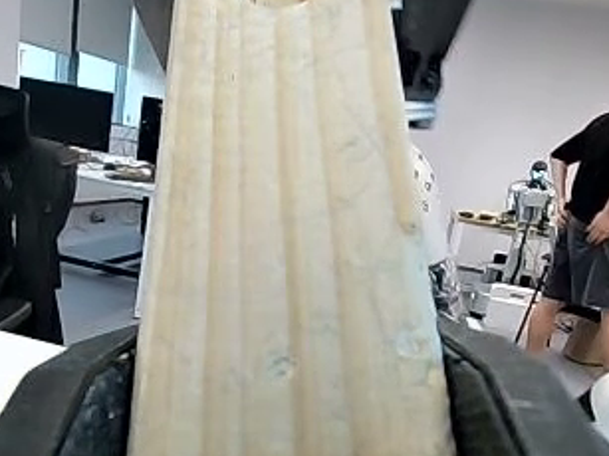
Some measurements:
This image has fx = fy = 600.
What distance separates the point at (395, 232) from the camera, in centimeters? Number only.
7.9
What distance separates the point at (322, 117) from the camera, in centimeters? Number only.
9.0
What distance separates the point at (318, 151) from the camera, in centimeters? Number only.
8.8
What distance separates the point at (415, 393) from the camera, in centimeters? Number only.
6.9
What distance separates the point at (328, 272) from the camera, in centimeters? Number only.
7.7
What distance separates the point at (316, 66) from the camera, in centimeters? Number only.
9.5
